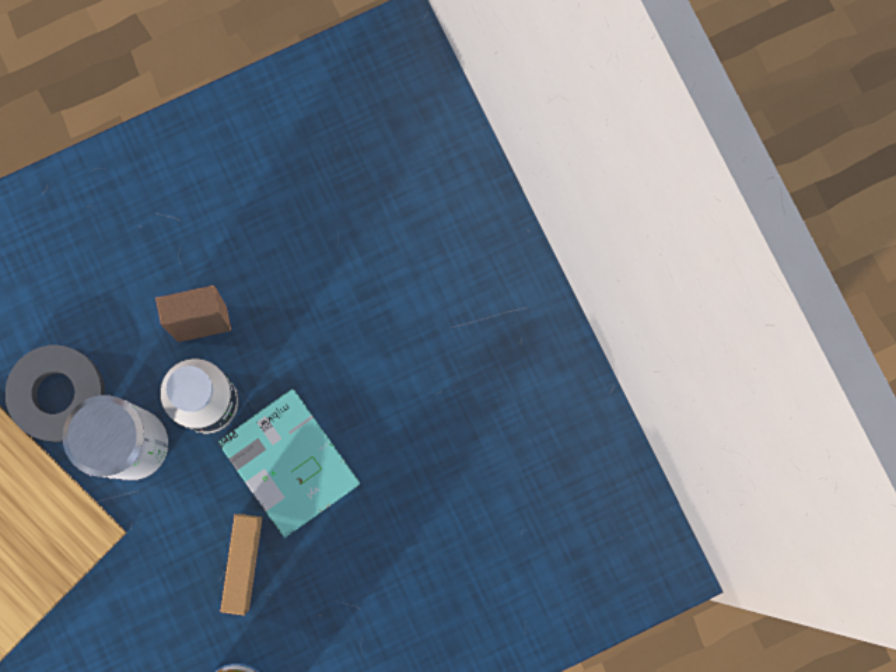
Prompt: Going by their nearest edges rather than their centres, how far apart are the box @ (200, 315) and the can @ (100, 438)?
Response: about 5.7 cm

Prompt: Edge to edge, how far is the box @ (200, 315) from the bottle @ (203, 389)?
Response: about 2.5 cm

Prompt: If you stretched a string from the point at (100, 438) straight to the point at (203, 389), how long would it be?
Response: about 7.5 cm

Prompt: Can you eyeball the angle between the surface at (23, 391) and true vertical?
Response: about 90°

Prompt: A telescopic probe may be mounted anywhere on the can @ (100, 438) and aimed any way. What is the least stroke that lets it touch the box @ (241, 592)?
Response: about 6.9 cm

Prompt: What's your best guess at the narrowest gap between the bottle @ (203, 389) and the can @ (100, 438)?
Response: about 1.3 cm

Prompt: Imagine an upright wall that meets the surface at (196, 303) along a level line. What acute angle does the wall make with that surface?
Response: about 90°

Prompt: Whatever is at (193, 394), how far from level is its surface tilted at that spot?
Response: about 0°

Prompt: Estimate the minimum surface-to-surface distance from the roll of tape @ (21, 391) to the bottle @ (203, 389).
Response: about 5.3 cm

